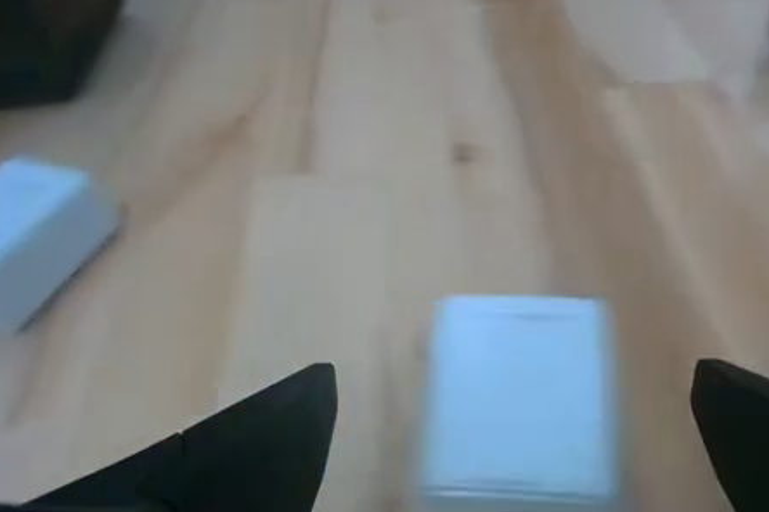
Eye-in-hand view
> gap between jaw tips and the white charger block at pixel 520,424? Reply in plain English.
The distance separating the white charger block at pixel 520,424 from the fingertips is 0.8 cm.
